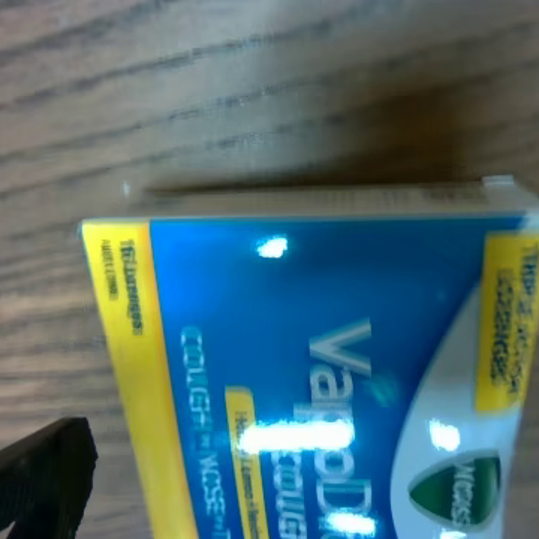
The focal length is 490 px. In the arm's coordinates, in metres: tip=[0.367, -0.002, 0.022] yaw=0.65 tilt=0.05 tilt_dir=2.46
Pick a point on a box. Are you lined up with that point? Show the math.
Box: at (319, 313)
Where the gripper would land: (316, 445)
Error right in the picture ≈ 0.000 m
Error up in the picture ≈ 0.029 m
Picture right, in the arm's axes = (cos(yaw), sin(yaw)) = (cos(0.65), sin(0.65)) = (0.796, 0.605)
Picture up, in the arm's axes = (-sin(yaw), cos(yaw)) = (-0.605, 0.796)
Move = error right × picture right + error up × picture up = 0.000 × (0.796, 0.605) + 0.029 × (-0.605, 0.796) = (-0.018, 0.023) m
Goal = tip + move = (0.367, -0.002) + (-0.018, 0.023) = (0.349, 0.021) m
Length of the move = √((-0.018)² + 0.023²) = 0.029 m
Lined up (within 0.02 m)? 0.029 ≥ 0.02, so no
